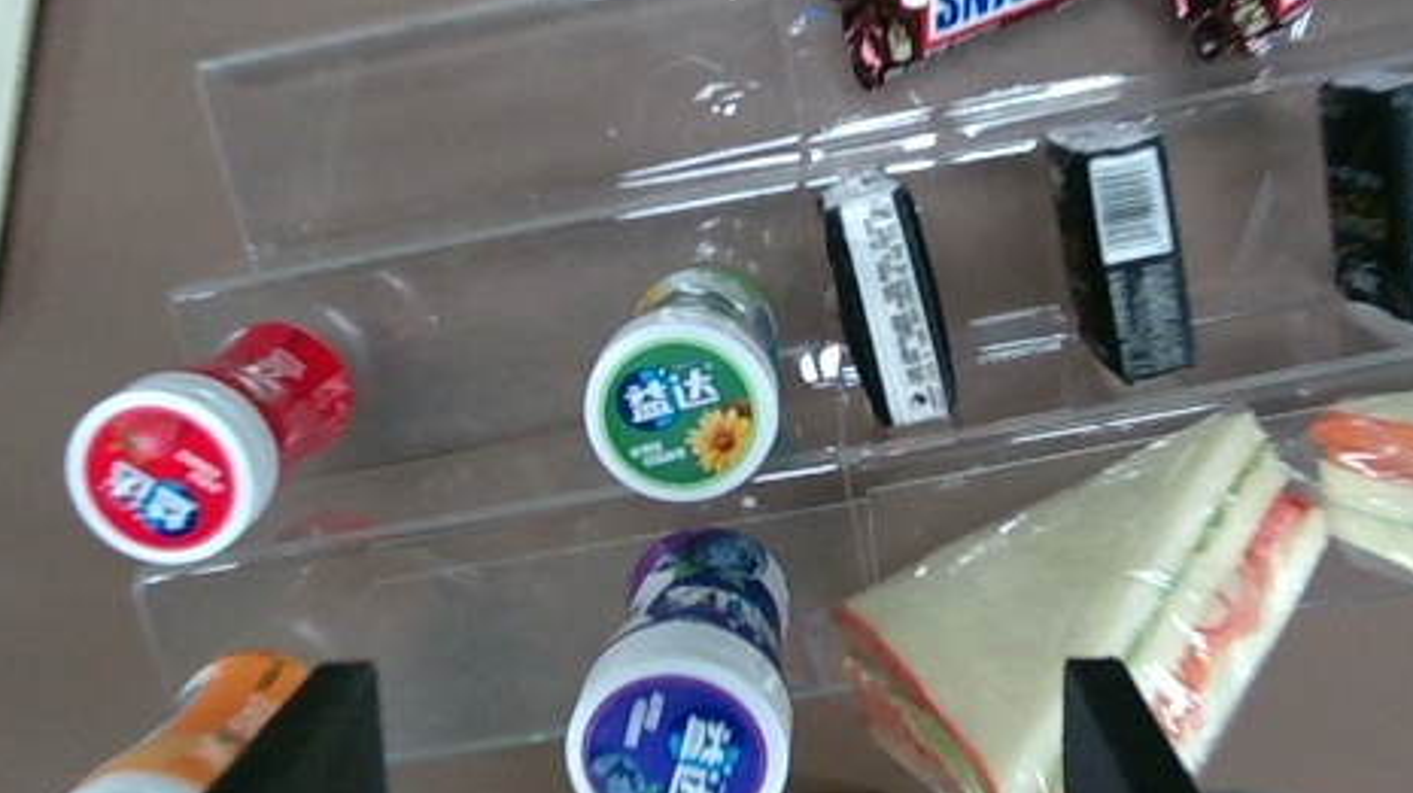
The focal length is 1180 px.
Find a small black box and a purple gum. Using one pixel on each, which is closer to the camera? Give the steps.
Small black box: pixel (885, 302), depth ≈ 35.4 cm
Purple gum: pixel (679, 733), depth ≈ 28.4 cm
Depths: 28.4 < 35.4
Closer to the camera: purple gum
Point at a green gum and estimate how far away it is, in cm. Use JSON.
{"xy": [679, 405], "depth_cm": 33.3}
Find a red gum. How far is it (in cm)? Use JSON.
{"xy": [202, 454], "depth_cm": 33.6}
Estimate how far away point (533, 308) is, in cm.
49.7
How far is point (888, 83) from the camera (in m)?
0.475
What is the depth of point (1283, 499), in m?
0.344
